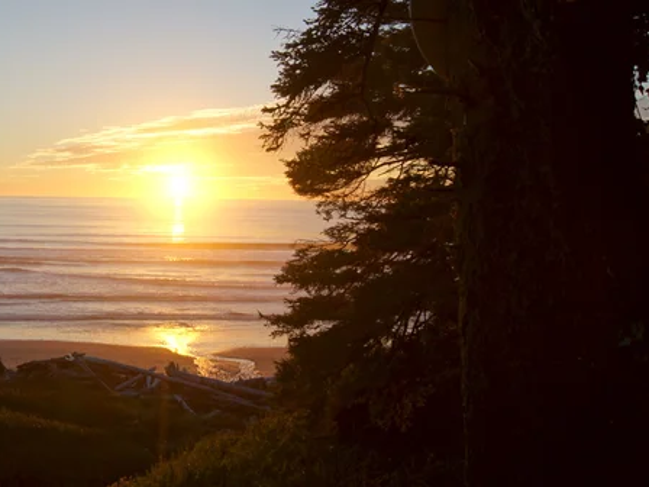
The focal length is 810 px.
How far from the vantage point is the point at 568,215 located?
440 cm

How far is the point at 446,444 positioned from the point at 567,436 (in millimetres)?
5301

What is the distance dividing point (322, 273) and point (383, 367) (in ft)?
9.35

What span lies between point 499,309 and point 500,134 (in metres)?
0.99

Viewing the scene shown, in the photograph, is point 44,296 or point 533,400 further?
point 44,296

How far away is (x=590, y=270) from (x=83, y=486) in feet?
31.6

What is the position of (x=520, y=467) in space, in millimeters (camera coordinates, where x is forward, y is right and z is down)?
(4712, 1142, 1302)

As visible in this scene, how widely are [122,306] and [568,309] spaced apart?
40.0 meters

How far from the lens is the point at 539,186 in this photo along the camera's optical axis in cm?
447

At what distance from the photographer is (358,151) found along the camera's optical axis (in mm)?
11671

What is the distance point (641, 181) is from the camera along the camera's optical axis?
446 centimetres

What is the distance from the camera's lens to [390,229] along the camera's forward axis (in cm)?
1107

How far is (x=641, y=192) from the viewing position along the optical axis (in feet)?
14.5

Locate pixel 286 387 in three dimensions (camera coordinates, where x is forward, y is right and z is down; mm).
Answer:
(13376, -632, 2376)

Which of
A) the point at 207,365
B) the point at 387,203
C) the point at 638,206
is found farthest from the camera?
the point at 207,365

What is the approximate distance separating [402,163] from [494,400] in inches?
285

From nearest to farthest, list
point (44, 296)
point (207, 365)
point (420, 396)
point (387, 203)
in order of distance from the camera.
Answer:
1. point (420, 396)
2. point (387, 203)
3. point (207, 365)
4. point (44, 296)

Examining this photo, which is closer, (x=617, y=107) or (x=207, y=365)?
(x=617, y=107)

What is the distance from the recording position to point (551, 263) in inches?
176

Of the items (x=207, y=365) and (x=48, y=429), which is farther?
(x=207, y=365)

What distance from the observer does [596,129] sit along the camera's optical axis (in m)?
4.44

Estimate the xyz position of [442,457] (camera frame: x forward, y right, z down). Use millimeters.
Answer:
(9725, 1417, 2564)

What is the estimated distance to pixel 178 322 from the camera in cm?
3788
